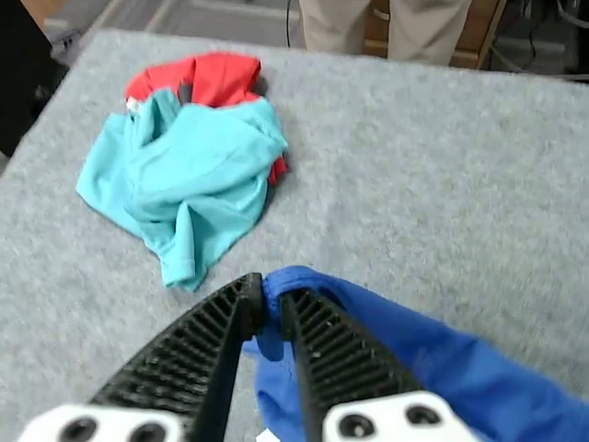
<question>How far does the surface at (539, 371) lie from the point of view of this shot? Report lengths in centimeters.</question>
<answer>33.3</answer>
<question>How far does the surface at (63, 202) lie from the point of view of this shot? Report lengths in centimeters.</question>
<answer>47.7</answer>
<question>How far does the surface at (55, 167) lie from the point of view of this shot? Report lengths in centimeters.</question>
<answer>50.3</answer>
<question>How far does the surface at (179, 138) lie from the point of view of this shot? Report lengths in centimeters.</question>
<answer>42.7</answer>
<question>How far does the surface at (434, 97) lie from the point of view of this shot? Report lengths in centimeters.</question>
<answer>47.2</answer>
<question>How far does the surface at (419, 111) lie from the point of view of this shot? Report lengths in centimeters.</question>
<answer>46.5</answer>
<question>Measure how far the surface at (63, 202) and the surface at (179, 138) are from each other. Report lengths in centimeters.</question>
<answer>16.3</answer>
